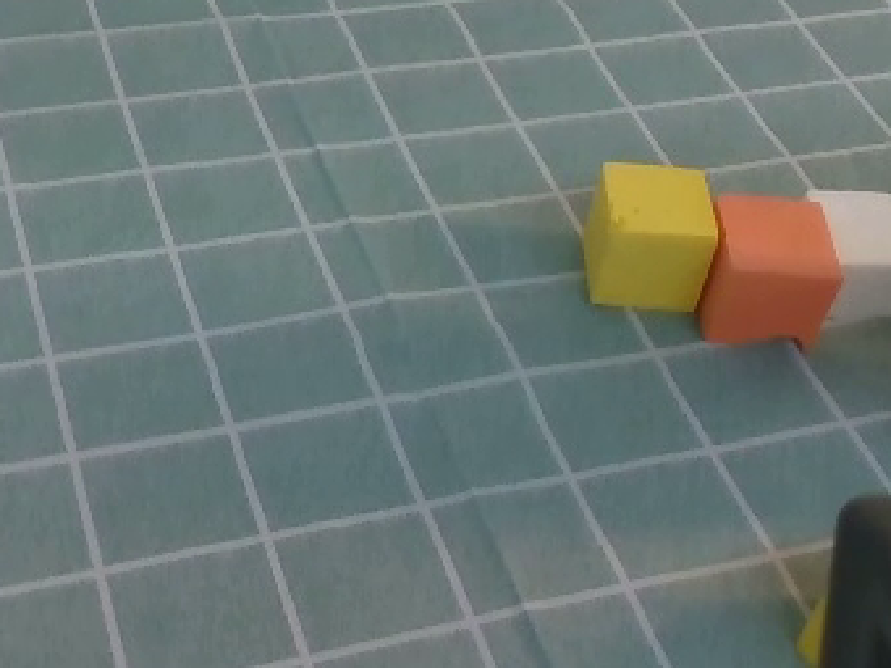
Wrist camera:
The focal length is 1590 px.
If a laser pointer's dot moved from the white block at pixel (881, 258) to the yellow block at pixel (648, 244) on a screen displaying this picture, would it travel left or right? left
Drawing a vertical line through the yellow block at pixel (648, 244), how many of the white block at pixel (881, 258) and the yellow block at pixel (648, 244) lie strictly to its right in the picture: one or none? one
